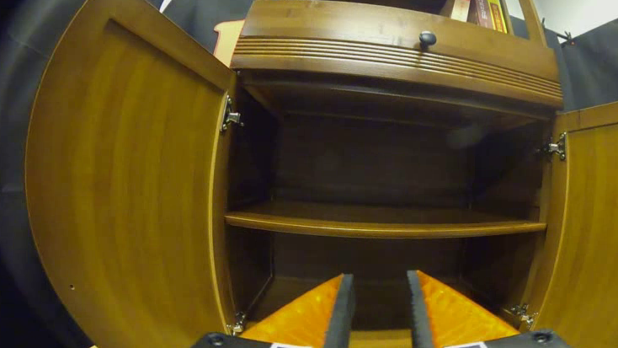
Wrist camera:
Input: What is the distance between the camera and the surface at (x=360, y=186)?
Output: 26.5 inches
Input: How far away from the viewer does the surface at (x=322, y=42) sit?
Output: 13.8 inches
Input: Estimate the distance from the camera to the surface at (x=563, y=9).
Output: 35.4 inches
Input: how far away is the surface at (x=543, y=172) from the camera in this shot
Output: 13.4 inches
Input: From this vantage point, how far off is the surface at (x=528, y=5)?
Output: 13.4 inches
